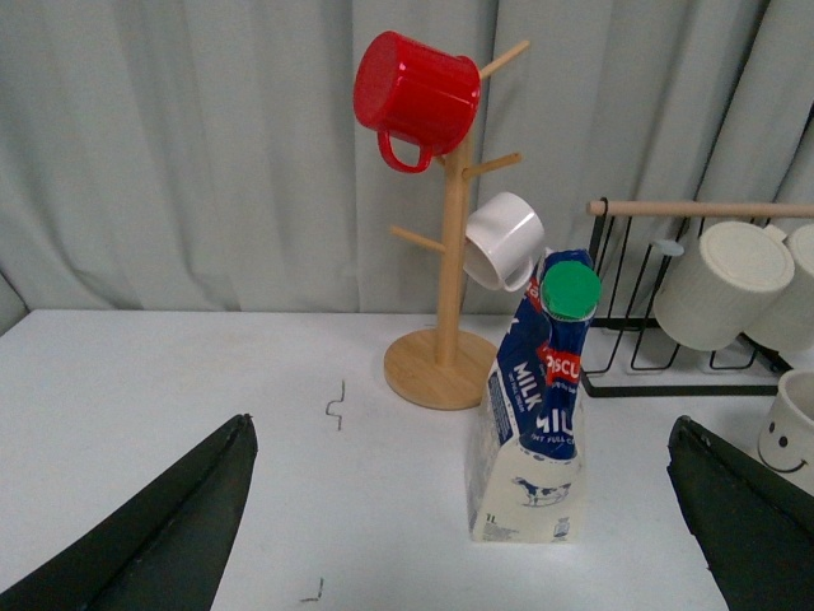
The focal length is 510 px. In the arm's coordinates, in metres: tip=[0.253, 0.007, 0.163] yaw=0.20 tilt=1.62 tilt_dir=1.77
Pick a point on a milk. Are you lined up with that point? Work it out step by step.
Milk: at (534, 407)
Going straight down, the gripper lands: below the image
Offset right in the image ≈ 0.076 m
Offset up in the image ≈ 0.167 m
Image right, in the arm's axes = (cos(yaw), sin(yaw)) = (cos(0.20), sin(0.20)) = (0.980, 0.199)
Image up, in the arm's axes = (-sin(yaw), cos(yaw)) = (-0.199, 0.980)
Move = offset right × image right + offset up × image up = 0.076 × (0.980, 0.199) + 0.167 × (-0.199, 0.980) = (0.041, 0.179) m
Goal = tip + move = (0.253, 0.007) + (0.041, 0.179) = (0.294, 0.186) m
Distance to move = √(0.041² + 0.179²) = 0.184 m
Lined up (within 0.02 m)? 0.184 ≥ 0.02, so no
